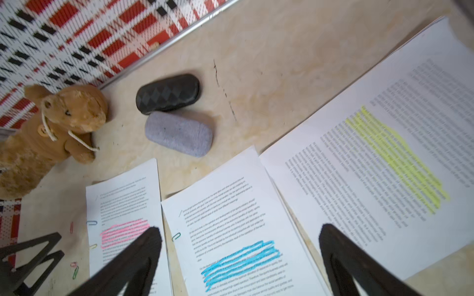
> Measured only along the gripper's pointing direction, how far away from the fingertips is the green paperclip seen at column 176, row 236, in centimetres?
The green paperclip seen at column 176, row 236 is 14.8 cm ahead.
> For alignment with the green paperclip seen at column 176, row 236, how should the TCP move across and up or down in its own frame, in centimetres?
Shift 12.2 cm to the left and 20.0 cm down.
